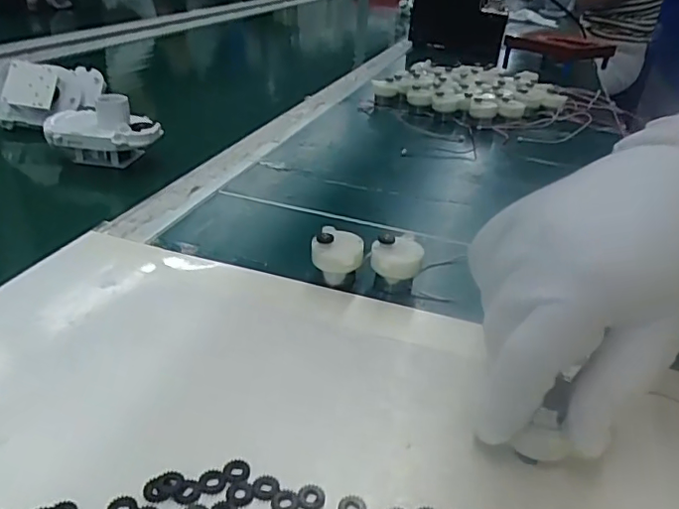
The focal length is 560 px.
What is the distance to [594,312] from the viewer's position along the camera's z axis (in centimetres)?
20.3

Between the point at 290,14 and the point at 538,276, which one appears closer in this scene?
the point at 538,276

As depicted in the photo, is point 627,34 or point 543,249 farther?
point 627,34

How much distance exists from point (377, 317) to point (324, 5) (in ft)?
5.44

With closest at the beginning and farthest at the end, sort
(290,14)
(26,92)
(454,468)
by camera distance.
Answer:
(454,468), (26,92), (290,14)

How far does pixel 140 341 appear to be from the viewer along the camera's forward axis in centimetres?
28.8

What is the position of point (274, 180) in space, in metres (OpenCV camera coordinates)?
(-0.056, -0.064, 0.482)

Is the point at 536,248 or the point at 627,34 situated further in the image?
the point at 627,34

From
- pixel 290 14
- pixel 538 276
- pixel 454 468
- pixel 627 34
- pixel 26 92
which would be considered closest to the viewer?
pixel 538 276

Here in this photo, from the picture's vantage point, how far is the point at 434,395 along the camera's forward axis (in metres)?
0.27

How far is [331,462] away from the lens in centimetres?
23.3

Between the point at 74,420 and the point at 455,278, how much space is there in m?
0.24

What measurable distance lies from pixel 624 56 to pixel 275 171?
6.767 ft

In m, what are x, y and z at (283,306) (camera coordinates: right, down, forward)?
(-0.033, 0.030, 0.325)

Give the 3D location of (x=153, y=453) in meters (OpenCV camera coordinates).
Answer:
(-0.076, 0.082, 0.229)

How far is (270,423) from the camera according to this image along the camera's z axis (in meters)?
0.25

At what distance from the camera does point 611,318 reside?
204 millimetres

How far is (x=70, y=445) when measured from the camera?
0.23 metres

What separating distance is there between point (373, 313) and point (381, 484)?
0.389ft

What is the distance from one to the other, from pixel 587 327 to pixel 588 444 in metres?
0.05

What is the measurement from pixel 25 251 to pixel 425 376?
2.586ft

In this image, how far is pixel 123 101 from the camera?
47.4 cm

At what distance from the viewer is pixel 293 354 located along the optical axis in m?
0.29
